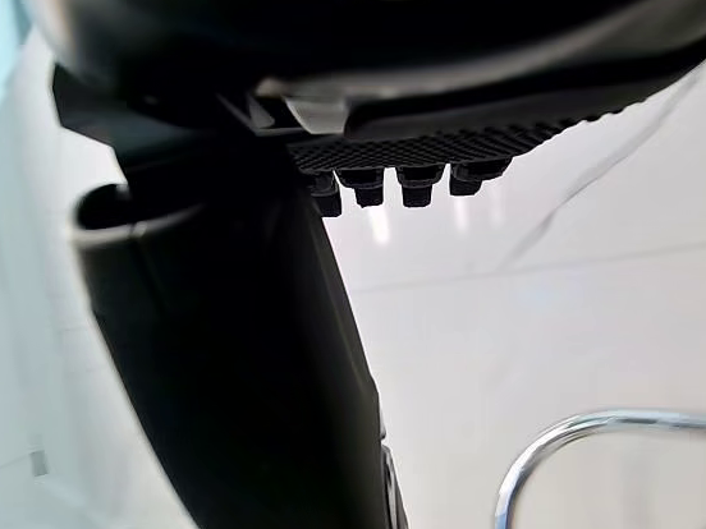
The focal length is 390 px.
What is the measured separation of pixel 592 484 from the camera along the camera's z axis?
1.293ft

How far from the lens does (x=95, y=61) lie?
1.91 inches

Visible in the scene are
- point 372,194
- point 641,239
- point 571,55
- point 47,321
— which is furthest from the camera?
point 47,321

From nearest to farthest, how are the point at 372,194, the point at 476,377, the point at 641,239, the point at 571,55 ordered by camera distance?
the point at 571,55 < the point at 372,194 < the point at 641,239 < the point at 476,377

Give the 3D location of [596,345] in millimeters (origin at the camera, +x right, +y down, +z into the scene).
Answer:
(248, 83, 376)

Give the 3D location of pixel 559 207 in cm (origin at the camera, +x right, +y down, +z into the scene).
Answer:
(21.1, -5.8, 38.3)

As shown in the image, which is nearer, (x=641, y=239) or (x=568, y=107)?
(x=568, y=107)

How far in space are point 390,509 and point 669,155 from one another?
1.275ft

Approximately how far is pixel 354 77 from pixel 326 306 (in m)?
0.033

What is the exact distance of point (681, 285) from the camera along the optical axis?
326 mm

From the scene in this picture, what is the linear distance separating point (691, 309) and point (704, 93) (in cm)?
18.3

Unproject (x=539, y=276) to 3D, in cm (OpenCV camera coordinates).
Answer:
(20.1, 1.3, 40.4)

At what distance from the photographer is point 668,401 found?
342mm

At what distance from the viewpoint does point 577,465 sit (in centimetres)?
40.2

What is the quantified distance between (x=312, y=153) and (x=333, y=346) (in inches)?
1.46

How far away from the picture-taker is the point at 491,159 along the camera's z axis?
9.5 centimetres

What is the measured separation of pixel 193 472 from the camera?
0.185 feet

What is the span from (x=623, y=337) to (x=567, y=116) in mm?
389

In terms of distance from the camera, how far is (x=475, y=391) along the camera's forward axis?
1.546ft

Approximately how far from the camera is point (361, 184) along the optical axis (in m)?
0.134

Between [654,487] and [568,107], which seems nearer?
[568,107]

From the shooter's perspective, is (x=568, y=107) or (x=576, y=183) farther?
(x=576, y=183)

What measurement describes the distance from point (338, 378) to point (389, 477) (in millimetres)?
33
